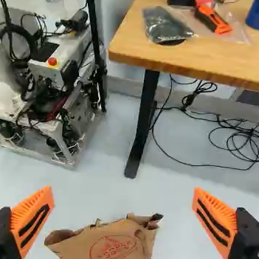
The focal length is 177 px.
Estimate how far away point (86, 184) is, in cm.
91.2
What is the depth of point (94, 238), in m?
0.58
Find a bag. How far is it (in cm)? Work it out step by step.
Location: (94, 255)
Endpoints: (58, 257), (156, 234)
Span in pixels = √((156 − 58)² + (257 − 234)²) = 101 px
Physical span ≈ 32.6 cm
Distance from the camera = focal length × physical span ÷ span in pixels = 177 × 32.6 ÷ 101 = 57.1 cm
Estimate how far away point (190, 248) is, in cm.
79.6
